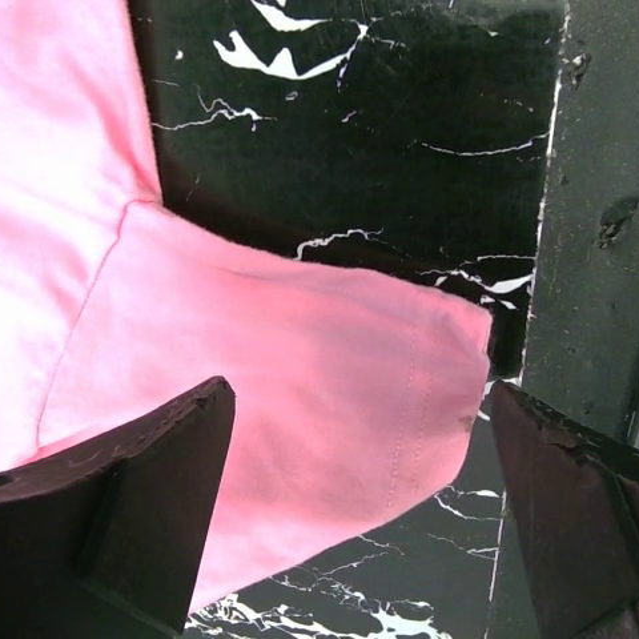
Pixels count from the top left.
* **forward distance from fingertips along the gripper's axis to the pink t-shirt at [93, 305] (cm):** 3
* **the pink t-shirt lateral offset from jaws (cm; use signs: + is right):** -9
